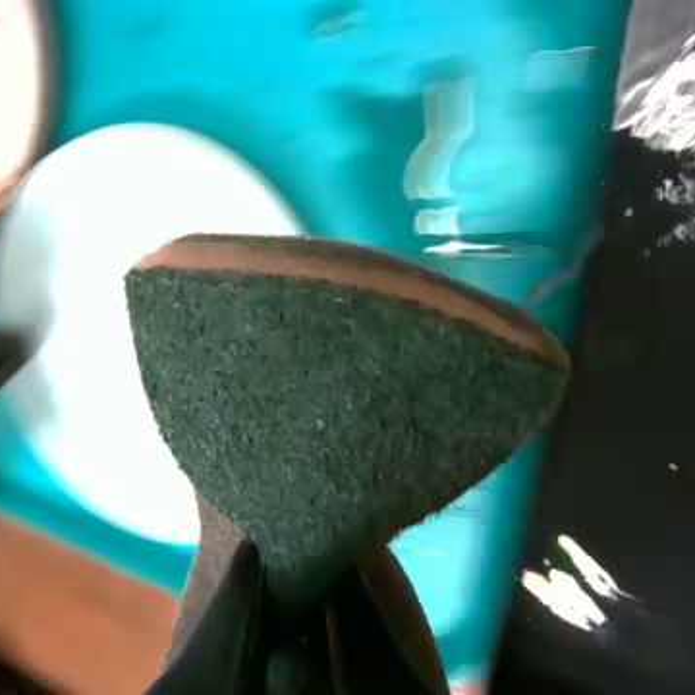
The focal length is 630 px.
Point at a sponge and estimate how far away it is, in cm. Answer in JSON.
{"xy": [348, 379], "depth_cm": 7.4}
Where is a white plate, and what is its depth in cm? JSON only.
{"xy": [143, 184], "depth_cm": 27.8}
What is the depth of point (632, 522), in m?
0.218
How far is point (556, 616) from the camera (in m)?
0.238
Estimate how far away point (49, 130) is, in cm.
29.5
